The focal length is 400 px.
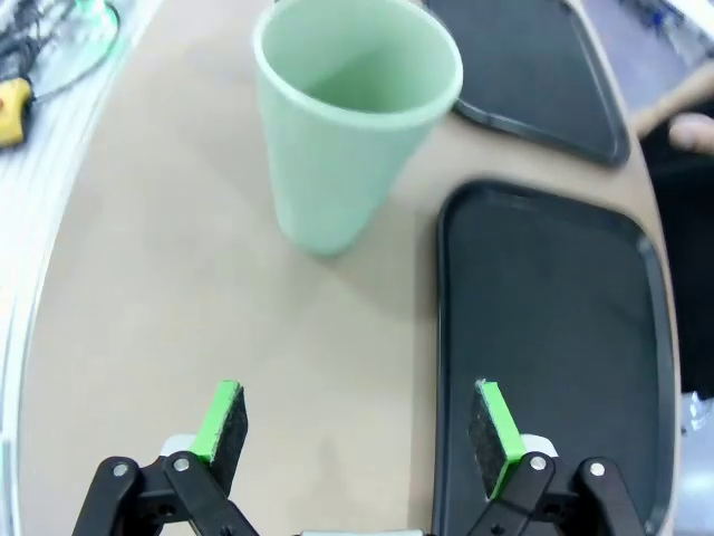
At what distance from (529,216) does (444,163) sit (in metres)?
0.088

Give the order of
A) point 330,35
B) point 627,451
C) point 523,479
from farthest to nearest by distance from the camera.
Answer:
point 627,451 → point 330,35 → point 523,479

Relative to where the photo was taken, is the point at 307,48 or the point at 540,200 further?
the point at 540,200

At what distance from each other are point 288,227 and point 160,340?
11.8 cm

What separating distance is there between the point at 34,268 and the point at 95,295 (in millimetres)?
230

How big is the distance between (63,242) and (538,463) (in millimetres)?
327

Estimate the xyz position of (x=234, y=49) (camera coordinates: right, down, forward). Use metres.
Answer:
(-0.118, -0.216, 0.327)

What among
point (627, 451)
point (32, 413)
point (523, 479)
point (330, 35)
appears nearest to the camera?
point (523, 479)

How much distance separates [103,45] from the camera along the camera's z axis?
18.09 inches

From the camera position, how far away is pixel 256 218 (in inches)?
11.24

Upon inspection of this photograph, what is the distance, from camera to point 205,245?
0.272m

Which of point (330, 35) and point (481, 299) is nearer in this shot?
point (330, 35)

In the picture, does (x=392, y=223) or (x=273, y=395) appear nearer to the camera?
(x=273, y=395)

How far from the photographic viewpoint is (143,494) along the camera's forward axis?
7.8 cm

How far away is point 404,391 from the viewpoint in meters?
0.269

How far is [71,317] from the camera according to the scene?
0.238 metres

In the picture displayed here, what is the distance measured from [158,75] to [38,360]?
0.869ft

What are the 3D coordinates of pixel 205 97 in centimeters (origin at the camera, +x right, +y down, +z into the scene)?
(-13.2, -15.5, 30.6)

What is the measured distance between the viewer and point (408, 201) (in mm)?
312

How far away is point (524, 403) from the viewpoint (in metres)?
0.279

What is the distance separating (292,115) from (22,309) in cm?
43.4

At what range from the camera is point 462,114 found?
13.84 inches

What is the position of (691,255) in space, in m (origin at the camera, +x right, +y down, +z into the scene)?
(0.416, -0.028, 0.377)
